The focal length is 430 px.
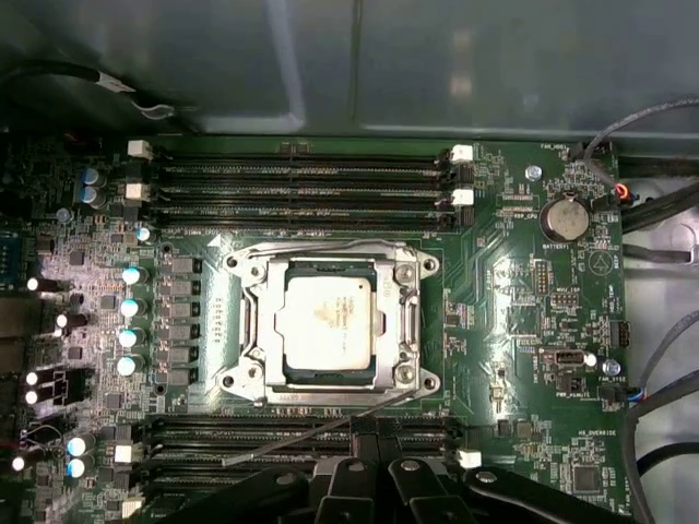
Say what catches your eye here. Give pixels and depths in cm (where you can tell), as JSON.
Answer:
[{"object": "cpu cover", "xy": [410, 316], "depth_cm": 20.0}, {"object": "thin wire locking lever", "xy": [295, 439]}, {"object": "coin battery", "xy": [566, 216], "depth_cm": 20.5}]

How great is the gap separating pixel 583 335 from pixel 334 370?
12.1cm

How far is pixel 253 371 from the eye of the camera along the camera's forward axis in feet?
0.648

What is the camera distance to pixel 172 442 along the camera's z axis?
19.5 centimetres

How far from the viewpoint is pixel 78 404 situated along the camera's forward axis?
200mm

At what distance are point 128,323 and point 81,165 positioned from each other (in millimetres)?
82

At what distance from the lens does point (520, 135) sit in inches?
8.33

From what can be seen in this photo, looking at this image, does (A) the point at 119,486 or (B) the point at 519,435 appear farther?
(B) the point at 519,435

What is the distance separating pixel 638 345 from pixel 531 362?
0.210 feet

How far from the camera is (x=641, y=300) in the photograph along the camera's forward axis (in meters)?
0.223

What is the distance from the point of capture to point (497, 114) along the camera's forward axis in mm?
192

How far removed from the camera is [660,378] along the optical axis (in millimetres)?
219

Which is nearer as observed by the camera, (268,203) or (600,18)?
(600,18)

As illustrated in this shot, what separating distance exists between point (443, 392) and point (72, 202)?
0.659 feet

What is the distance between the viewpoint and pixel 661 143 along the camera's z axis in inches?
8.57

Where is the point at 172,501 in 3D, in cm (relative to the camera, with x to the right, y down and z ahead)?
(-8.0, 10.5, 19.2)

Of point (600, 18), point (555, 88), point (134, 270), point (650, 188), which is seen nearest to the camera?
point (600, 18)

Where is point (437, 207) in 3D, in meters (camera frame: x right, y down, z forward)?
(0.042, -0.028, 0.205)
